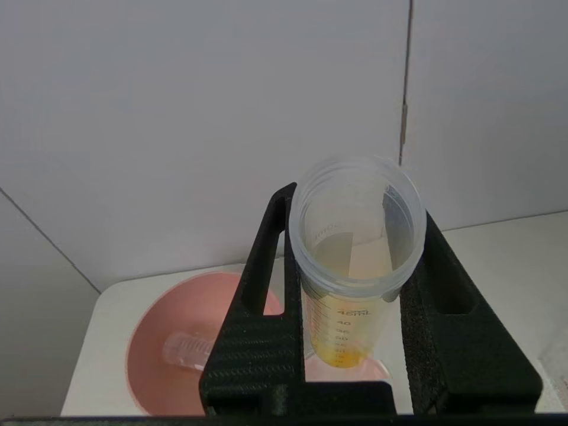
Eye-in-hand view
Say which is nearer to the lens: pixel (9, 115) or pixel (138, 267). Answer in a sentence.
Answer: The closer one is pixel (9, 115).
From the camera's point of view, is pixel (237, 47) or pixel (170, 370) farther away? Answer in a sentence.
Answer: Pixel (170, 370) is deeper.
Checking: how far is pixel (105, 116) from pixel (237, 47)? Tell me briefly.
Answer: Best guess: 133 millimetres.
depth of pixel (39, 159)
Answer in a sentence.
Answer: It's roughly 367 millimetres from the lens.
